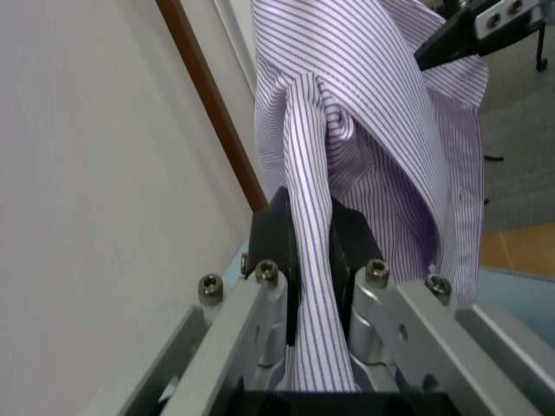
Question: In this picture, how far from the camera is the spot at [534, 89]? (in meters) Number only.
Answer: 1.626

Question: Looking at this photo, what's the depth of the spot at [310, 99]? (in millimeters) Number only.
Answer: 133

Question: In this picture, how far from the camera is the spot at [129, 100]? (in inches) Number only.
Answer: 24.6

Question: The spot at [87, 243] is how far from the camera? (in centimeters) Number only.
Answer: 50.8

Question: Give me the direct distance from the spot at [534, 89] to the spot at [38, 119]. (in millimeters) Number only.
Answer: 2273

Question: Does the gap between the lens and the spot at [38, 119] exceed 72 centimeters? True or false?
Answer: false

